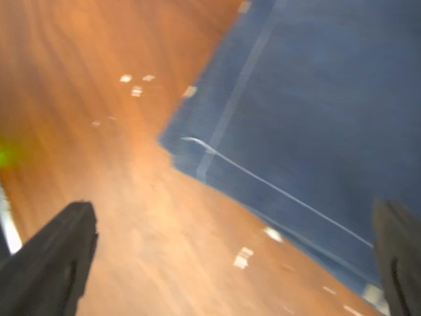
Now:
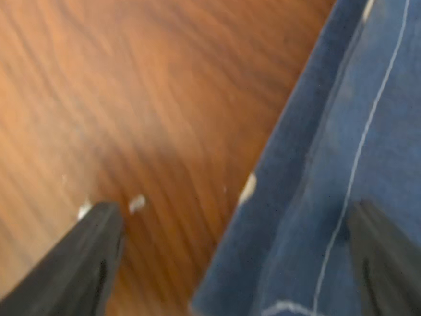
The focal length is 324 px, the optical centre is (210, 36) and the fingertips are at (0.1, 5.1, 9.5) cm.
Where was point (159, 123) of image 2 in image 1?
[163, 42]
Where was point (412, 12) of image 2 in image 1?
[274, 11]
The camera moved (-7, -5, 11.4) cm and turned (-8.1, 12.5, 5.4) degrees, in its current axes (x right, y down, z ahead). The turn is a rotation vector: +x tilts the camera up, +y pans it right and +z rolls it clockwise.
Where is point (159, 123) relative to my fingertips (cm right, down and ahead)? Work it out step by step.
Same point in image 1: (163, 42)
Lens distortion: small
Without the rotation = (163, 42) rotated by (8.1, -12.5, -5.4) degrees = (85, 3)
Disparity in y = 3 - 123 = -120 px
Pixels from centre = 3 - 36 = -33 px
Depth = (focal length × move down - pixels from centre × move ahead) / disparity = (324 × (-5) - (-33) × 11.4) / (-120) = (-1620 - (-376.2)) / (-120) = -1243.8 / (-120) = 10.4 cm
Right of the camera ≈ -1.6 cm
Down from the camera ≈ 2.6 cm
Offset = (right, down, depth) - fingertips = (-1.6, 2.6, 10.4) - (0.1, 5.1, 9.5) = (-1.7, -2.5, 0.9) cm
Between the fingers? no
